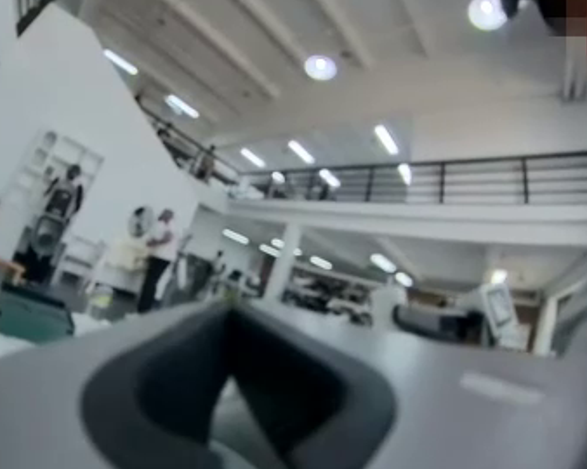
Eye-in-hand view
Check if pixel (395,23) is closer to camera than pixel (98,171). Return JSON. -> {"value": false}
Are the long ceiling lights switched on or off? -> The long ceiling lights are switched on.
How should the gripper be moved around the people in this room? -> Move it slowly and keep it well clear of anyone standing nearby.
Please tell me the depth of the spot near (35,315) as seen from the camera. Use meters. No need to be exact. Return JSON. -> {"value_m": 0.5}
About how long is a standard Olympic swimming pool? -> 50 metres
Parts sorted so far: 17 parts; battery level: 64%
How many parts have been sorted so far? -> 17 parts have been sorted so far.
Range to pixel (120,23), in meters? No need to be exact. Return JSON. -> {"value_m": 4.5}
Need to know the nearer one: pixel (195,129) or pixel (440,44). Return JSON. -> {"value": "pixel (440,44)"}
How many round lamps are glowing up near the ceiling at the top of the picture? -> Two
